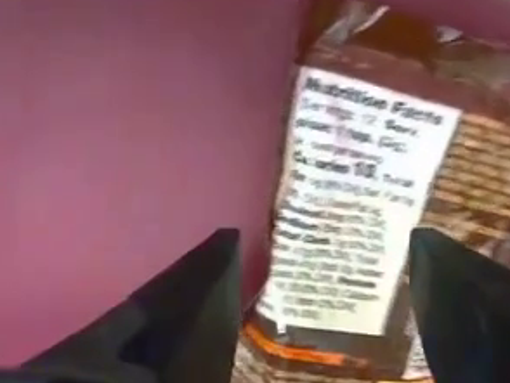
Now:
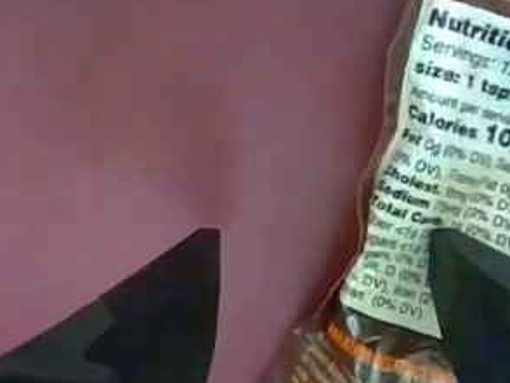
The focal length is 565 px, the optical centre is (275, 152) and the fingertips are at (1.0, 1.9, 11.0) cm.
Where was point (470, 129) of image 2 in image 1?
[343, 166]
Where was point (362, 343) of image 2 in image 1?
[271, 339]
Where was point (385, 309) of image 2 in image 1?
[291, 315]
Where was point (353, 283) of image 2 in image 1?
[264, 295]
